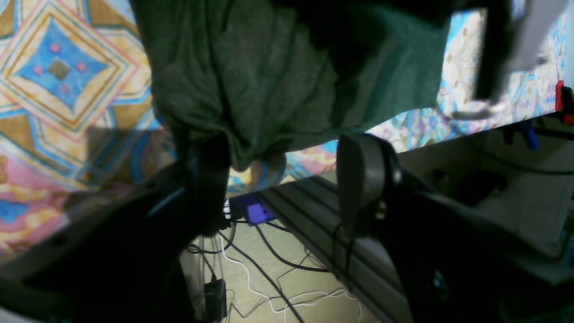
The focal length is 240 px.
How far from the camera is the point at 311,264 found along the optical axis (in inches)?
53.89

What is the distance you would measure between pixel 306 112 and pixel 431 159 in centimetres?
179.4

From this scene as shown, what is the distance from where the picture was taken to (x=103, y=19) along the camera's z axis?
0.392 ft

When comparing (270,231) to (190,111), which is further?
(270,231)

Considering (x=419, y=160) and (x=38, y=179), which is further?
(x=419, y=160)

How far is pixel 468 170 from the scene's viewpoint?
1.932 metres

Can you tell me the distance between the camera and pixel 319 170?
8.31 inches

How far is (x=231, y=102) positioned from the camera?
134 millimetres

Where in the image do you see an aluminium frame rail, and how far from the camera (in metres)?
(314, 215), 0.260 metres

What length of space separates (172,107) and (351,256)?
179 mm

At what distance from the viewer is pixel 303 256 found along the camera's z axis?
4.354 feet

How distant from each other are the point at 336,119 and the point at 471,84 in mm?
242

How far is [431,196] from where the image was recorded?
2.75 inches

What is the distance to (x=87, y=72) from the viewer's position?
122 millimetres

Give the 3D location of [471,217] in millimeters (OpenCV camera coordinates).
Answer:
(45, 13, 61)

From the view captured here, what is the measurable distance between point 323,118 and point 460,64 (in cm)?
22.4

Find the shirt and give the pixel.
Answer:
(269,90)

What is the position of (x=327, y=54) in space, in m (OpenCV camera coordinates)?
(0.023, -0.071, 0.156)

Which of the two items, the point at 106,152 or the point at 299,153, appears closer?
the point at 106,152
